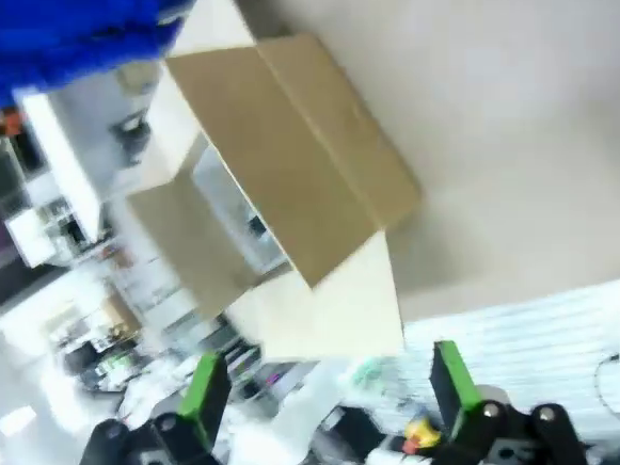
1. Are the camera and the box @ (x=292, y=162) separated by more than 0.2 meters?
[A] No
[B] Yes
B
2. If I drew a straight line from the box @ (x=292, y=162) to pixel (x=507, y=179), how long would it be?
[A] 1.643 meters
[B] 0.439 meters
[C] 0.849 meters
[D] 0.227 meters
D
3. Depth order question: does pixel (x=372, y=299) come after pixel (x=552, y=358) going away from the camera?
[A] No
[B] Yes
A
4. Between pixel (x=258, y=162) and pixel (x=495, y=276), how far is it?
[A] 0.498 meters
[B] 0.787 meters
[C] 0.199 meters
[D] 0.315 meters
D
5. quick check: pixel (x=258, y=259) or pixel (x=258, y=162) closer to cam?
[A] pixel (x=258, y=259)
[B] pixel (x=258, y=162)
B
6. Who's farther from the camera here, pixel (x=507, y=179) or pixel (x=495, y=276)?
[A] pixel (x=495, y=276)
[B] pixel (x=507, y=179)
A
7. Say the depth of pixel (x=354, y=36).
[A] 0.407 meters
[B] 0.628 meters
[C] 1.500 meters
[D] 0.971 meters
A
